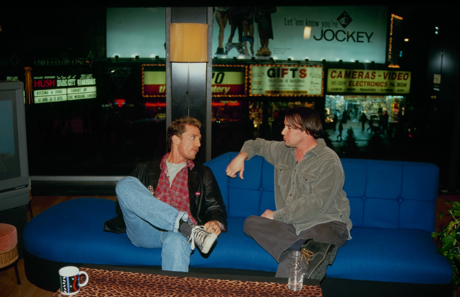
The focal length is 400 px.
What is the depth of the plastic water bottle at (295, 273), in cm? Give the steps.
Edge pixels: (299, 251), (294, 290)
Real span ~ 18.7 cm
Span in the image = sqrt((299 - 294)**2 + (290 - 251)**2) = 39 px
Distance = focal length * real span / span in the image = 400 * 18.7 / 39 = 191.8 cm
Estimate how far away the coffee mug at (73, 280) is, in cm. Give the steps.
Edge pixels: (60, 279), (88, 279)
Real span ~ 12.2 cm
Span in the image = 88 - 60 = 28 px
Distance = focal length * real span / span in the image = 400 * 12.2 / 28 = 174.3 cm
